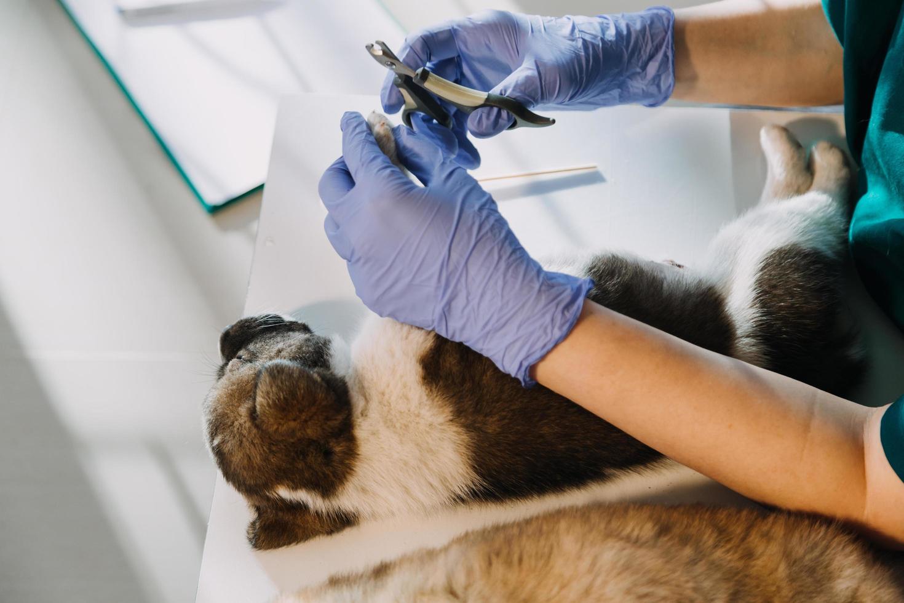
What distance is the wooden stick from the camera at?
The wooden stick sits about 61.4 centimetres away.
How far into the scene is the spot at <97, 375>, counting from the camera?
The depth is 69.6 centimetres.
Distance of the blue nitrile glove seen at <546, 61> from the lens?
It's 56.1 centimetres away.
